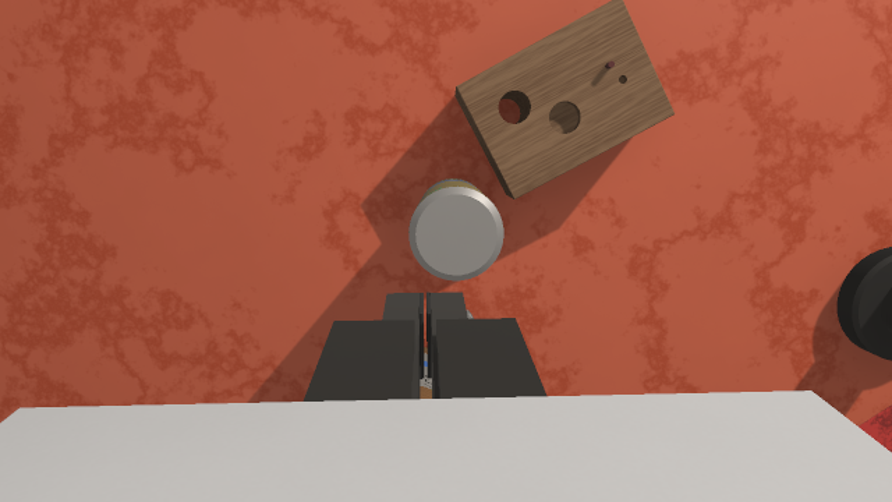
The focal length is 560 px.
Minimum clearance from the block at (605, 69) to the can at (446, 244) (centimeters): 1.6
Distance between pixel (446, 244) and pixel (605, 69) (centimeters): 16.9
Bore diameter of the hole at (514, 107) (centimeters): 2.2
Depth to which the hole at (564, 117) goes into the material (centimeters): 0.8
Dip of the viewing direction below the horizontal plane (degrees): 81
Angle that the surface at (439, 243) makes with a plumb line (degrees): 90
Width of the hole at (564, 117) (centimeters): 2.1
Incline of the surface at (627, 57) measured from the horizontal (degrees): 0
